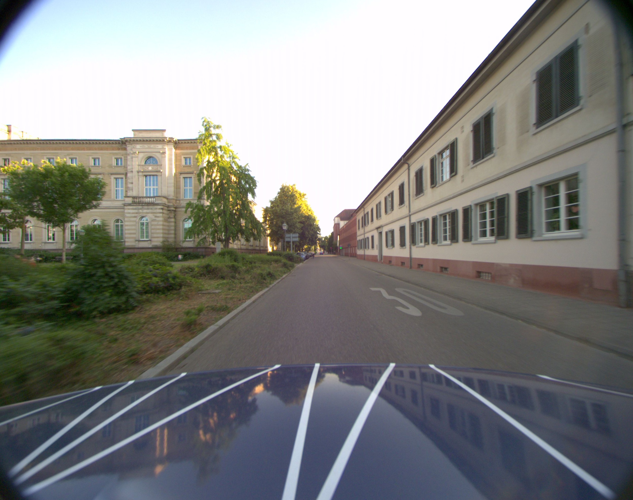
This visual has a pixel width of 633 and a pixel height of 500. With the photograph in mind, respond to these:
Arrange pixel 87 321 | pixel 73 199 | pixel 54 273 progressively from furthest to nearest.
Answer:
pixel 73 199 > pixel 54 273 > pixel 87 321

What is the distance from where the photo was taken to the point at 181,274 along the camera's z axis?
37.1ft

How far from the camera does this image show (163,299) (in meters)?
6.60

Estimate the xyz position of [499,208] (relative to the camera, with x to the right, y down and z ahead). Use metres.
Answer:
(6.72, -1.62, 8.25)

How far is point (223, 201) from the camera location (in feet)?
99.0

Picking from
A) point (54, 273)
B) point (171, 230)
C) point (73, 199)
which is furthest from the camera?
point (171, 230)

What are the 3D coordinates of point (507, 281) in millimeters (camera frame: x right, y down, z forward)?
(6777, 1019, 7944)

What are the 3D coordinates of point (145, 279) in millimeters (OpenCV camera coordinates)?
(-4923, 778, 6358)

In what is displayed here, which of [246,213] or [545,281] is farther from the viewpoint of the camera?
[246,213]

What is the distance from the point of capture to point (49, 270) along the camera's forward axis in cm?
573

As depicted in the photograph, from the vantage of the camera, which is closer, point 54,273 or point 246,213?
point 54,273

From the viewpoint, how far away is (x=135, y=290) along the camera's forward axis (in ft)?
16.2

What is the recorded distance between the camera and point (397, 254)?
19323 mm

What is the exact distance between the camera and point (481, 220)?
9.60 metres

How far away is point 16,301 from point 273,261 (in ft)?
48.7

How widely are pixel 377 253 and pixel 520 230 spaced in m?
18.5

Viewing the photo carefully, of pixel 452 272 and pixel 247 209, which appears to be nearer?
pixel 452 272

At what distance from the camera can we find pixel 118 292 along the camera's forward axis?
4534 mm

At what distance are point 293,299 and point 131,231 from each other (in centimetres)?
3514

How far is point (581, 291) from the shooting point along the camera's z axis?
570cm

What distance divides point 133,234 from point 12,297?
35.0 metres

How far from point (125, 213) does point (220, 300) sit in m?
35.1

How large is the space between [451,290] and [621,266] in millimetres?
4099
